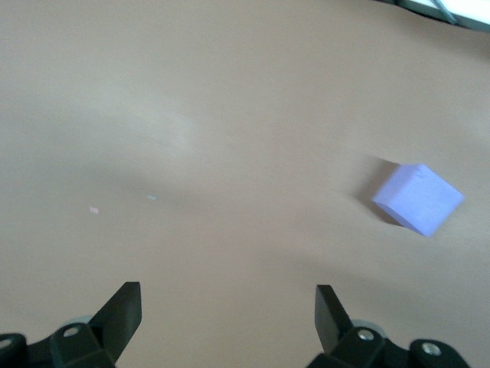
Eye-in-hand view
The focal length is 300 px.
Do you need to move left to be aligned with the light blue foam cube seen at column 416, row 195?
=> no
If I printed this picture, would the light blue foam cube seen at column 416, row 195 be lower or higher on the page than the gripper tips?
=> higher
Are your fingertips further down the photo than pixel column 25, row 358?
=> no
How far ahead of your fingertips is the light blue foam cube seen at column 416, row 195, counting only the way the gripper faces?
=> 175mm
